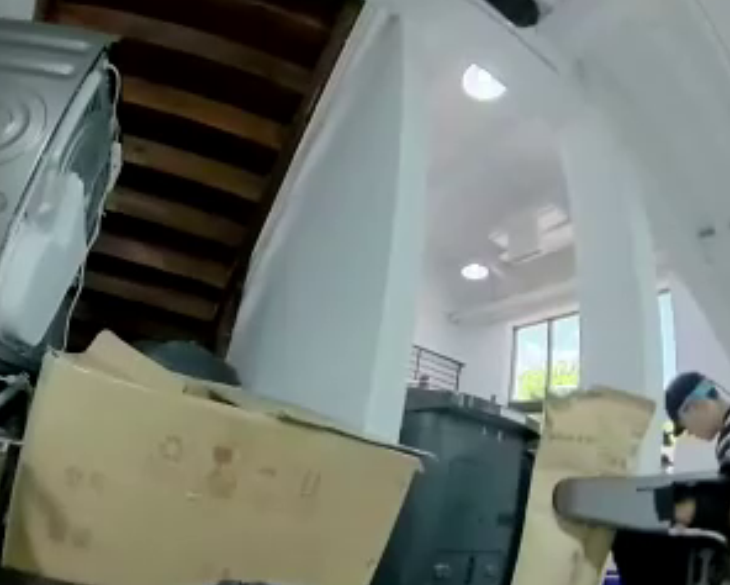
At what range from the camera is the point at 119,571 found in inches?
11.33

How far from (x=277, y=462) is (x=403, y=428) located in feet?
2.242

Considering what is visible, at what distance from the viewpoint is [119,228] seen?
183.2cm

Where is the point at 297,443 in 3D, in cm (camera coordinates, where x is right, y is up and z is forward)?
(-7.7, -18.2, 42.5)

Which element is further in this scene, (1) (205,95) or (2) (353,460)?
(1) (205,95)

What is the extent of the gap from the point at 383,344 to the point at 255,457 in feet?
1.597

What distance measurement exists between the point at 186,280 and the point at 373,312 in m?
1.536

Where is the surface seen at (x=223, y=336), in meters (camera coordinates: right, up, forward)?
(-0.919, -0.268, 2.330)

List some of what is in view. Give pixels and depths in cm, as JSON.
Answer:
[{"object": "cardboard box", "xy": [193, 480], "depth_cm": 35.6}]

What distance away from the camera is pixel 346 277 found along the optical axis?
1123 mm

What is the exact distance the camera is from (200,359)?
4.172ft

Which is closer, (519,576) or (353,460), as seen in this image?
(519,576)

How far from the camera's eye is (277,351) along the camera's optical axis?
1.442m

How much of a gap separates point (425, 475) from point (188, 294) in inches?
71.29

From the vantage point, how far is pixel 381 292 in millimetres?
915

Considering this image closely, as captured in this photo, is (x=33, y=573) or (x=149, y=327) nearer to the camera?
(x=33, y=573)

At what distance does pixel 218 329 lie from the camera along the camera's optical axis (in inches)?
88.61

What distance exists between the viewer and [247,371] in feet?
5.782
